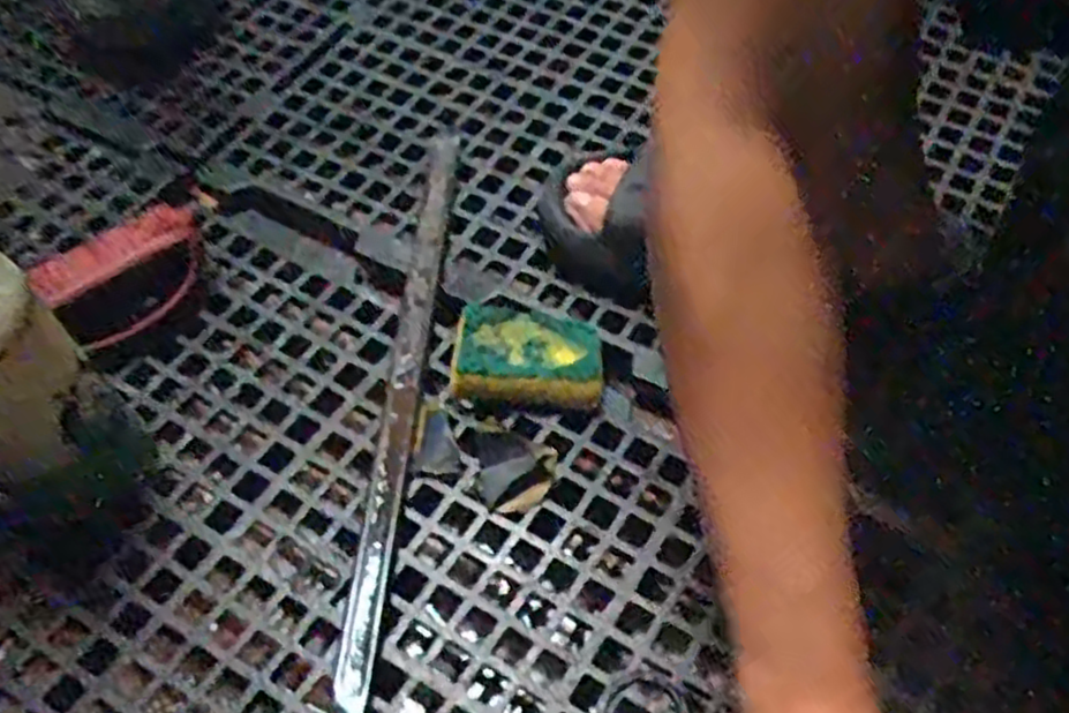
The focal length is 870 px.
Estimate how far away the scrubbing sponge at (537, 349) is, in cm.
58.1
